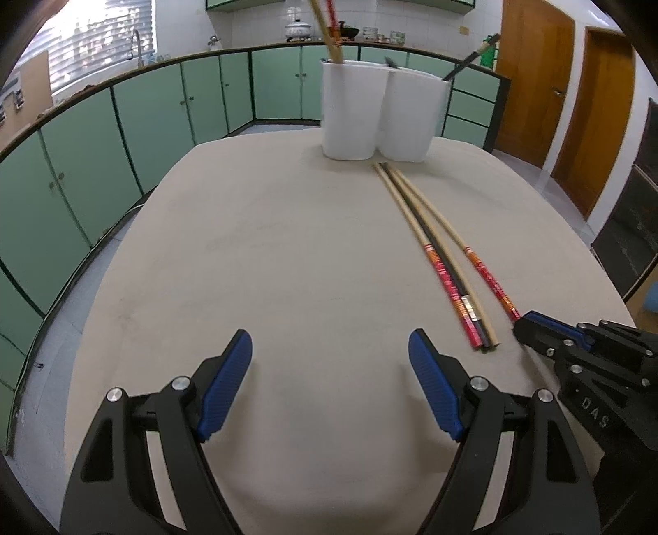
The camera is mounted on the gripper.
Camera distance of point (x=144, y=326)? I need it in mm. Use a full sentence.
The camera sees point (x=144, y=326) at a depth of 134 mm.

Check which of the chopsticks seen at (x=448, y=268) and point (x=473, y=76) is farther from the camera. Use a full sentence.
Between the chopsticks seen at (x=448, y=268) and point (x=473, y=76), the one lying at greater depth is point (x=473, y=76).

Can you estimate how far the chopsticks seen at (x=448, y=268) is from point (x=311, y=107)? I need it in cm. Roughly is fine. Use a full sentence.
Measured in 3D, the distance from point (x=311, y=107) to the chopsticks seen at (x=448, y=268) is 215 cm.

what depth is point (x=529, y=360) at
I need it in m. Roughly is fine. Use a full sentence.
From the viewpoint of this photo, point (x=529, y=360) is 0.12 m away.

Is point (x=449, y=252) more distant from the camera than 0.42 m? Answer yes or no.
No.

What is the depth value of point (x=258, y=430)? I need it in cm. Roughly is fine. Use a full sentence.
Looking through the camera, point (x=258, y=430) is about 10 cm away.

